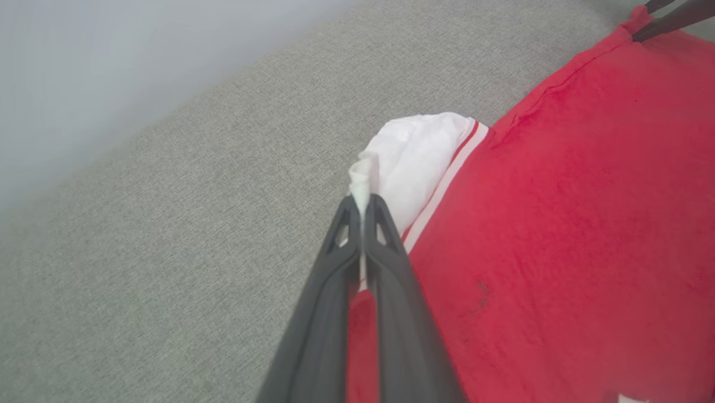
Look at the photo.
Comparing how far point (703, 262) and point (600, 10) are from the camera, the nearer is point (703, 262).
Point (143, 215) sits 10 inches from the camera.
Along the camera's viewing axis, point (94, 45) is 14 inches out.
